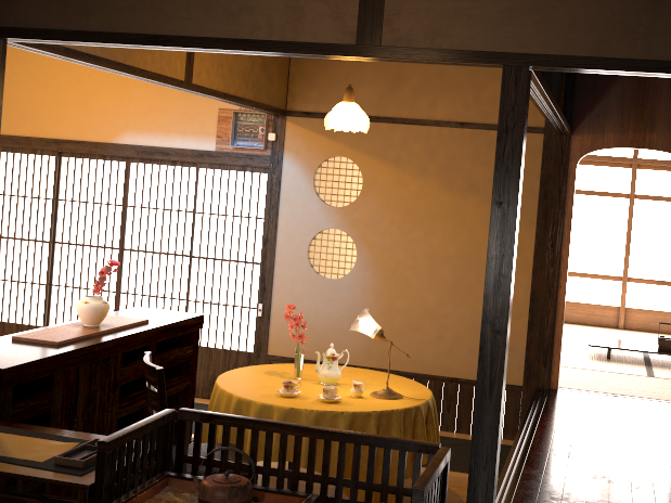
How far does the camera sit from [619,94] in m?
7.26

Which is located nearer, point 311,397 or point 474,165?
point 311,397

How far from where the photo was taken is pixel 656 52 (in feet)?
11.5

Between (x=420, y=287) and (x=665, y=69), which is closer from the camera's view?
(x=665, y=69)

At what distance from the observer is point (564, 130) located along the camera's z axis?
6.89 m

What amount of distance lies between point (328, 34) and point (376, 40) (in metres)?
0.20

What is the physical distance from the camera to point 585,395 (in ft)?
24.3

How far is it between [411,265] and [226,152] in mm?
1850

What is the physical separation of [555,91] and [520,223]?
84.5 inches

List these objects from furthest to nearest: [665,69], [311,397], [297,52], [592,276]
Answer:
1. [592,276]
2. [311,397]
3. [297,52]
4. [665,69]

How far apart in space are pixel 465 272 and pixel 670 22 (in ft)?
14.1

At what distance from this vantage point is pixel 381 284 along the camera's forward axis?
787 centimetres

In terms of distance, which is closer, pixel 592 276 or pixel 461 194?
pixel 461 194

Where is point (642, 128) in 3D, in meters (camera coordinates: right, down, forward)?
(2.36, -0.95, 7.22)

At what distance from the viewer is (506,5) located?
3.67 metres

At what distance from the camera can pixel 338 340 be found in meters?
7.99

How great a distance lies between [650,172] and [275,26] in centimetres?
1253

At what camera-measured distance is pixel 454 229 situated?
768 centimetres

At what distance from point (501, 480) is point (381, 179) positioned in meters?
3.33

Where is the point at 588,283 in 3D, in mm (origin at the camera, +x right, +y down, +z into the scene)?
(4118, 525, 15469)

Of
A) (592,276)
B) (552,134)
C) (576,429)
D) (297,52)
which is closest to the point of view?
(297,52)

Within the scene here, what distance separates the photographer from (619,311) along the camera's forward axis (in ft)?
37.4

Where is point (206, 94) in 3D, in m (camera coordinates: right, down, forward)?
(-0.86, -1.05, 6.48)
